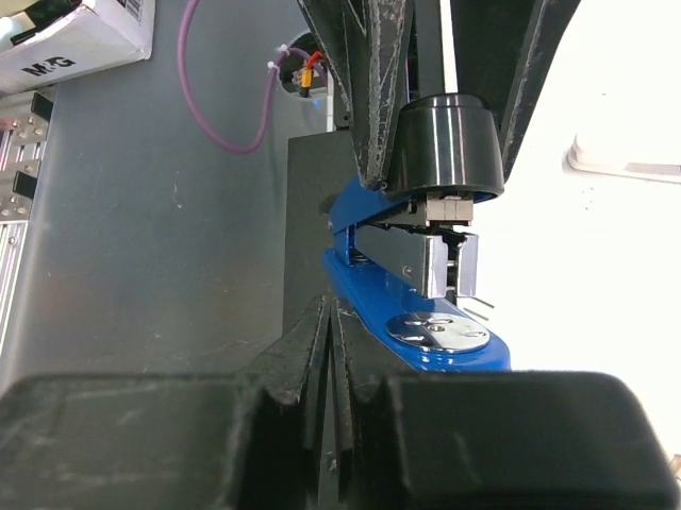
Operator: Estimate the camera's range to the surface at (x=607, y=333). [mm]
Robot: About 334 millimeters
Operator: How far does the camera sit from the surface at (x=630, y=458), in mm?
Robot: About 30 millimeters
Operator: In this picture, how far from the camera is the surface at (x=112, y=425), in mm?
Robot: About 31 millimeters
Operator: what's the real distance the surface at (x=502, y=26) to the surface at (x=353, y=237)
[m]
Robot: About 0.10 meters
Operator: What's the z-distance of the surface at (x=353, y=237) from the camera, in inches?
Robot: About 7 inches
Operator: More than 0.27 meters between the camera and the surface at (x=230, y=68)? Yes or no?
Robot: Yes
